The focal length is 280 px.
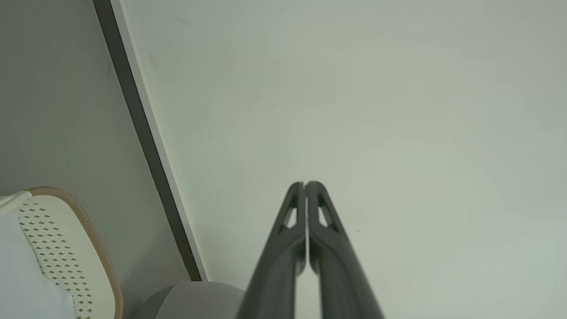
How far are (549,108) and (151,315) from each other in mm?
1068

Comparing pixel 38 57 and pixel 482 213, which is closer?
pixel 38 57

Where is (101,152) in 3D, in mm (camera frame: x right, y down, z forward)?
(-414, -16, 654)

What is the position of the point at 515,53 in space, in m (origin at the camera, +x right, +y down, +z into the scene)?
(0.510, -0.234, 0.580)

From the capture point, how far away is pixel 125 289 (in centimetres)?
70.3

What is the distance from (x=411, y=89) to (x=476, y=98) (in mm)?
157

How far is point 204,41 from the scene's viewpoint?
655 millimetres

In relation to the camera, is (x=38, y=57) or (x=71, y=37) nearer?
(x=38, y=57)

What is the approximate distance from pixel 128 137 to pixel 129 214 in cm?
20.1

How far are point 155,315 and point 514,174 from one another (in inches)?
38.46

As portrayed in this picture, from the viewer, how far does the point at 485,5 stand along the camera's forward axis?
552 mm

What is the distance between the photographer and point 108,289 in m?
0.477

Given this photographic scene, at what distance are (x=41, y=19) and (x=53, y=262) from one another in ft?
1.420

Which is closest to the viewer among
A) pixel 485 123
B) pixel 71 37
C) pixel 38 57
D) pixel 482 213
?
pixel 38 57

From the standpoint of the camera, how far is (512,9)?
1.792 feet

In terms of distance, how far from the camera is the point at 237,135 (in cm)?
75.4

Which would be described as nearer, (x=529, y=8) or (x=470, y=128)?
(x=529, y=8)

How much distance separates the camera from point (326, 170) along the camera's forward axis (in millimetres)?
771

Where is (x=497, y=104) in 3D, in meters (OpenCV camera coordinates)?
(0.509, -0.131, 0.634)

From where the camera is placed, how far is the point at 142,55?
0.687 meters

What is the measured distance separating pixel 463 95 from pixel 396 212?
0.366 m

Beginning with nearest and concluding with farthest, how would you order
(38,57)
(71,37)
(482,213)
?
(38,57)
(71,37)
(482,213)

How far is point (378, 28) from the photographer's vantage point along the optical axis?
0.600 m
